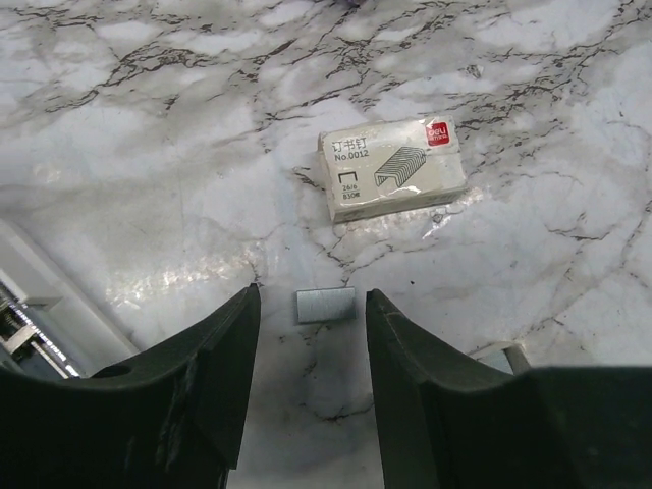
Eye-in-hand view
the open light grey stapler at (51, 290) distance from viewpoint: 136 mm
d(the spot at (542, 349), the small cream cardboard box at (396, 168)): 99 mm
lens-to-small cream cardboard box at (396, 168) distance: 152 mm
